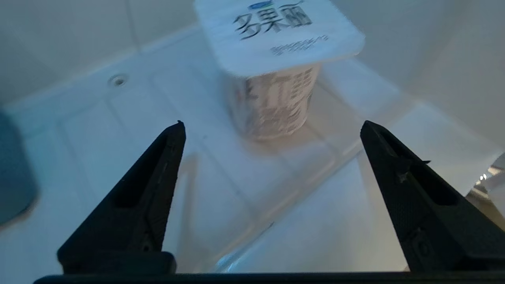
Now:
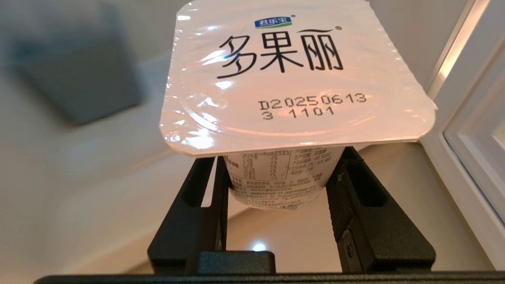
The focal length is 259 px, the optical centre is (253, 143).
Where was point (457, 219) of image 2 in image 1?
out of view
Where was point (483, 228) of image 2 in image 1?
out of view
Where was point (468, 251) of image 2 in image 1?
out of view
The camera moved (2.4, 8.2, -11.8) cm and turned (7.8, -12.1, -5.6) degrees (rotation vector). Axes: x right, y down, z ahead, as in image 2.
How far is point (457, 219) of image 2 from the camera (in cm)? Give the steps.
In image 1: out of view, so can't triangulate
Depth ~ 22.2 cm
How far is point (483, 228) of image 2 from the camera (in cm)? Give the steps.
In image 1: out of view, so can't triangulate
Depth ~ 21.3 cm
